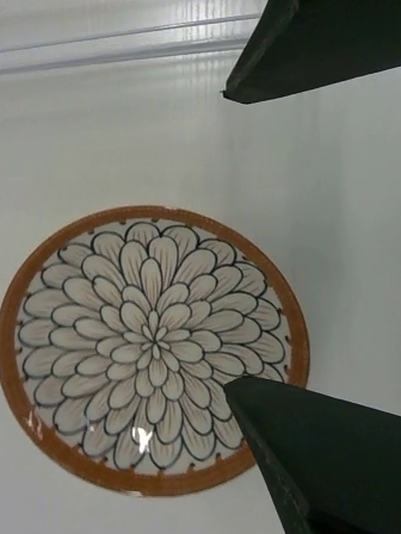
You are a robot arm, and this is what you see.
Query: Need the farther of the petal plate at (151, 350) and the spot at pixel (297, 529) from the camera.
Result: Seen from the camera, of the petal plate at (151, 350) and the spot at pixel (297, 529) the further one is the petal plate at (151, 350).
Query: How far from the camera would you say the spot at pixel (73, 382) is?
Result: As far as I can tell, the spot at pixel (73, 382) is 34.0 cm from the camera.
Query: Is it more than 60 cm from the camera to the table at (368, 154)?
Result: No.
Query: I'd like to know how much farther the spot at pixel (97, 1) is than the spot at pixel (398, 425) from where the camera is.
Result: How much farther the spot at pixel (97, 1) is than the spot at pixel (398, 425) from the camera: 15.6 cm.
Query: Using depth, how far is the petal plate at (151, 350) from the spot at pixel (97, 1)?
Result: Measured in 3D, the distance from the petal plate at (151, 350) to the spot at pixel (97, 1) is 23.6 cm.
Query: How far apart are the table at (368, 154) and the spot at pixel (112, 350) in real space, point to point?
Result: The estimated distance from the spot at pixel (112, 350) to the table at (368, 154) is 21.8 cm.
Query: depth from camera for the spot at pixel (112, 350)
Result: The range from the camera to the spot at pixel (112, 350) is 33.6 cm.
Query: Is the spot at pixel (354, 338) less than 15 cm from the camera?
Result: No.
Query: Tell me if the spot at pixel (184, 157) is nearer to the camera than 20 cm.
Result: No.
